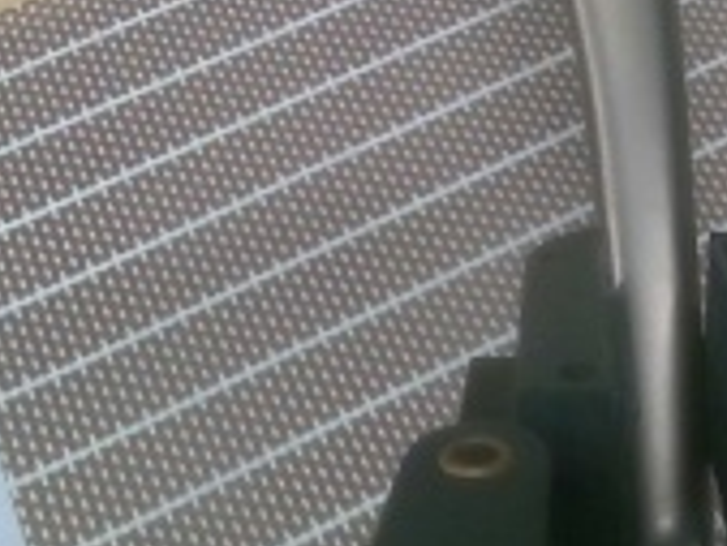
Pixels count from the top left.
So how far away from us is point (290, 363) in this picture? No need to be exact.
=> 14 cm
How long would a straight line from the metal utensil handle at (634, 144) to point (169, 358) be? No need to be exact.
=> 8 cm
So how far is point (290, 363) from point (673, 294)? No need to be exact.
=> 7 cm
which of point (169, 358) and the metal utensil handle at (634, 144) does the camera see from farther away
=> point (169, 358)
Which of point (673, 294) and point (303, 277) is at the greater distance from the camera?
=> point (303, 277)
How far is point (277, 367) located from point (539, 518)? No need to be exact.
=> 8 cm
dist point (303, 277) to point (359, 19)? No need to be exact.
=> 4 cm
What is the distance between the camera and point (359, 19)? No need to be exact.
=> 16 cm
